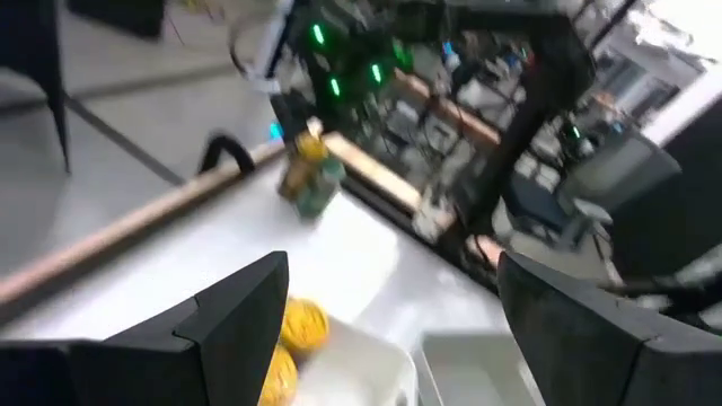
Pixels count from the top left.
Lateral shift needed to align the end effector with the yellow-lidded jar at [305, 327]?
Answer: 6.3 centimeters to the left
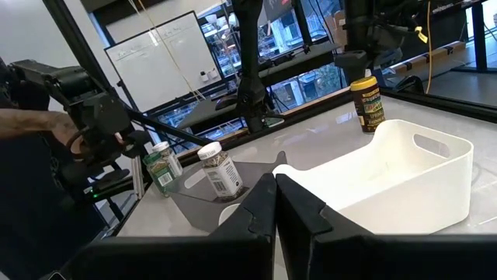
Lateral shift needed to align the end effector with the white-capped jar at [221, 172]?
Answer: 5.7 centimeters to the left
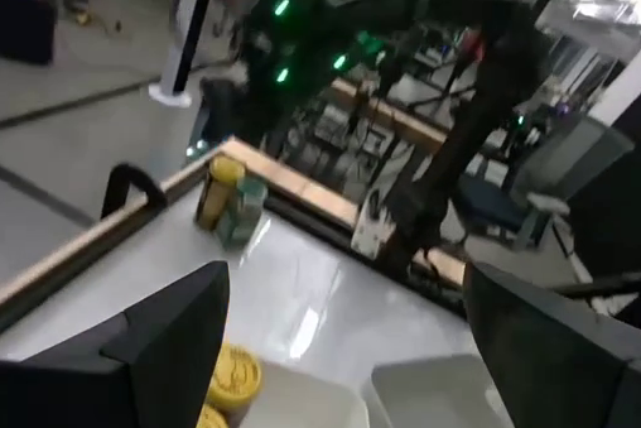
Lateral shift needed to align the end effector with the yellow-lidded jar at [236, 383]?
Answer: 7.1 centimeters to the left
